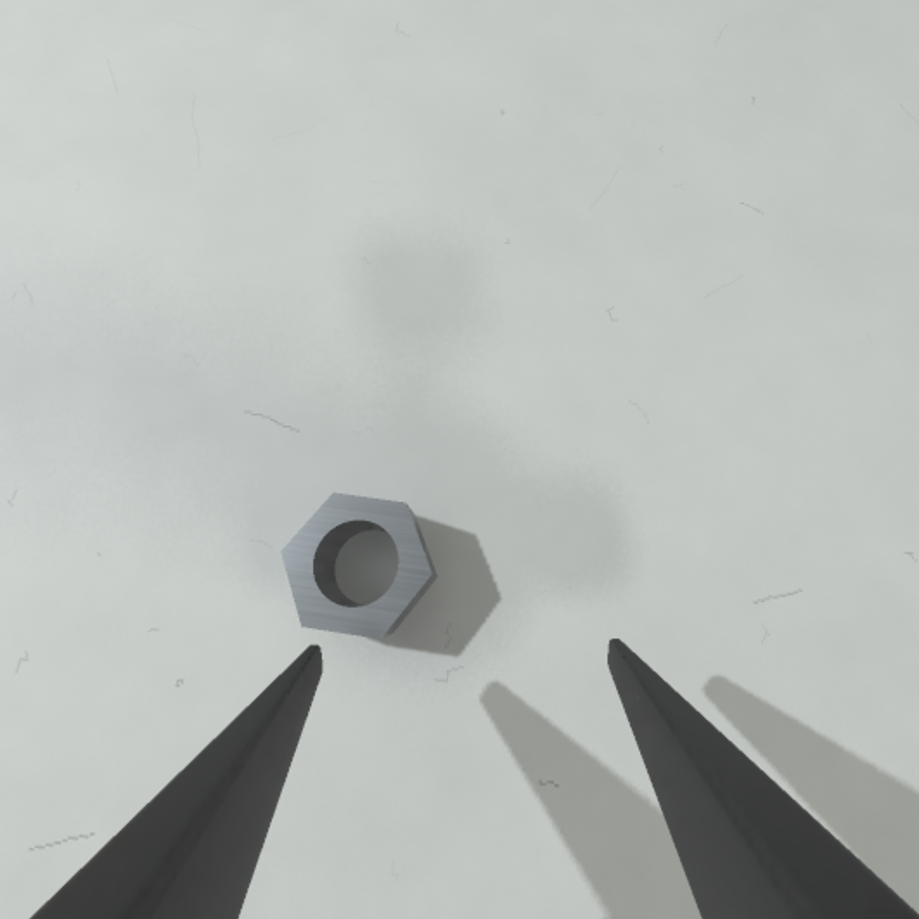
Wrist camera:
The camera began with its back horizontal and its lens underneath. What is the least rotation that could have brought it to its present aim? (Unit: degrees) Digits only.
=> 18
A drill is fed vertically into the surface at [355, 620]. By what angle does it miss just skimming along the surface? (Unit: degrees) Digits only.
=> 90
